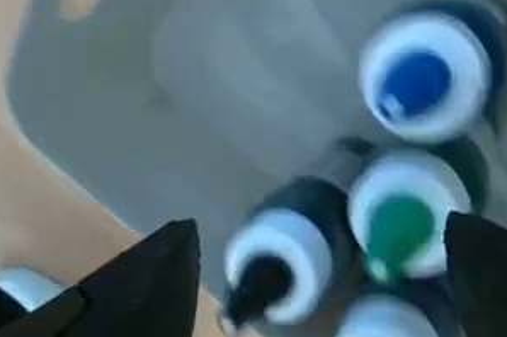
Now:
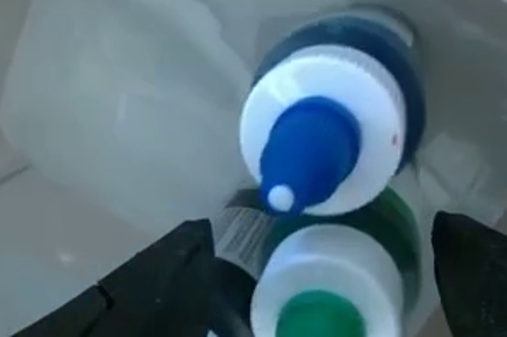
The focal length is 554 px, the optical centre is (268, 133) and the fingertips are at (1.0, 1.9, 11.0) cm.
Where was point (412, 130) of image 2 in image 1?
[493, 86]
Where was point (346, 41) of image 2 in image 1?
[450, 11]
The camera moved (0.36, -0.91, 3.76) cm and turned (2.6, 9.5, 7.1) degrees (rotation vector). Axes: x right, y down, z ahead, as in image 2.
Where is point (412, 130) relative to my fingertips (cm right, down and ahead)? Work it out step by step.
In image 1: (493, 86)
Lens distortion: small
Without the rotation = (493, 86) rotated by (-2.6, -9.5, -7.1) degrees = (386, 92)
Disparity in y = 92 - 130 = -38 px
Pixels from centre = 92 - 133 = -41 px
Depth = (focal length × move down - pixels from centre × move ahead) / disparity = (554 × (-0.91) - (-41) × 3.76) / (-38) = (-504.14 - (-154.16)) / (-38) = -349.98 / (-38) = 9.2 cm
Right of the camera = (x - centre x) × depth / focal length = (412 - 268) × 9.2 / 554 = 2.4 cm
Down from the camera = (y - centre y) × depth / focal length = (130 - 133) × 9.2 / 554 = 0.0 cm
Offset = (right, down, depth) - fingertips = (2.4, 0.0, 9.2) - (1.0, 1.9, 11.0) = (1.4, -1.9, -1.8) cm
Would the fingertips close on that exact spot? no
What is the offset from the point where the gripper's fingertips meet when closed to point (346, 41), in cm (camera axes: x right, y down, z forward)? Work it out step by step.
In image 1: (450, 11)
Lens distortion: small, but there's too little parallax to triangulate reliably
Estimated depth ≈ 9.9 cm
Right of the camera = (x - centre x) × depth / focal length = (346 - 268) × 9.9 / 554 = 1.4 cm
Down from the camera = (y - centre y) × depth / focal length = (41 - 133) × 9.9 / 554 = -1.6 cm
Offset = (right, down, depth) - fingertips = (1.4, -1.6, 9.9) - (1.0, 1.9, 11.0) = (0.4, -3.5, -1.1) cm
Would the fingertips close on that exact spot? no
